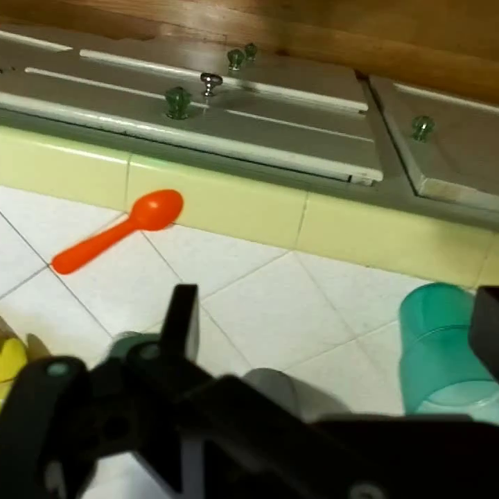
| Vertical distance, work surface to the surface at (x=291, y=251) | 0 cm. |
